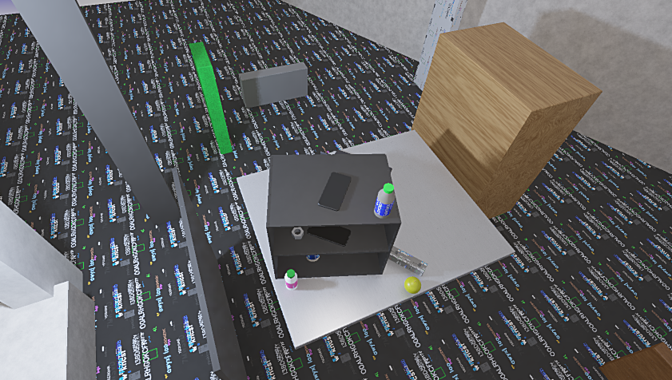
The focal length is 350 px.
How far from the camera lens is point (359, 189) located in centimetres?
119.9

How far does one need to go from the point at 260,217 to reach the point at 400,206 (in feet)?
2.110

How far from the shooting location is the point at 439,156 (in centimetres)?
236.1

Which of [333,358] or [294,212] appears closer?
[294,212]

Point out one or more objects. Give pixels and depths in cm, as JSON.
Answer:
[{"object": "phone", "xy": [335, 191], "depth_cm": 117.6}, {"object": "bottle", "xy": [384, 201], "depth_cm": 106.1}, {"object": "box", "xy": [407, 261], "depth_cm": 141.8}]

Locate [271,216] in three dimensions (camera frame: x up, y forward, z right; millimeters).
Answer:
(-85, 1109, -204)

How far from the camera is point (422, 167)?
1.807 meters

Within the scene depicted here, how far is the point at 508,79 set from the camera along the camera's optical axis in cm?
176.3

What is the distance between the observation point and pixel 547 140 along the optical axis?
192.4 cm

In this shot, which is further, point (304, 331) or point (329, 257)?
point (329, 257)

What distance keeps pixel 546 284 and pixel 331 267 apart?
159.2 centimetres

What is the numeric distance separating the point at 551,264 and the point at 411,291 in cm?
149.1

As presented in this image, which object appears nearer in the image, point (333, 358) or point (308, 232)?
point (308, 232)

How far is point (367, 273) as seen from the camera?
4.628 feet

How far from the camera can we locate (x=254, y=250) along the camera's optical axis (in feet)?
7.358

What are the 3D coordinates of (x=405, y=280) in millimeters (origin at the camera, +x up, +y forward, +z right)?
(-354, 1368, 271)

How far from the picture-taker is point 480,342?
6.451ft

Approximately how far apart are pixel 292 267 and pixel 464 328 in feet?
3.931
